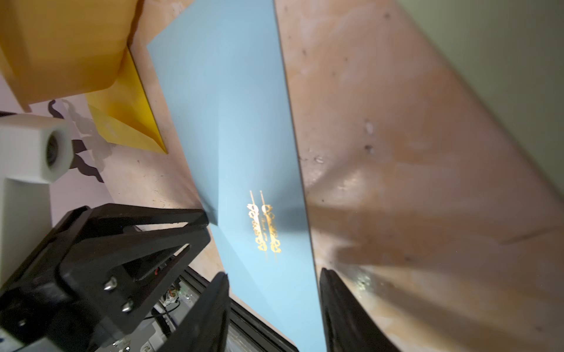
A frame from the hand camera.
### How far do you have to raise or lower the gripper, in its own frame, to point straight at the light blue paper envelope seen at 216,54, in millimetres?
92 millimetres up

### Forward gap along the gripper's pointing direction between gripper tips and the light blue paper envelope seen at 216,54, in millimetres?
49 millimetres

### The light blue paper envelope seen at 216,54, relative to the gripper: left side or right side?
left

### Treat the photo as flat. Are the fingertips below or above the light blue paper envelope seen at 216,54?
below

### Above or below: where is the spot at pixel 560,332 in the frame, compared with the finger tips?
below

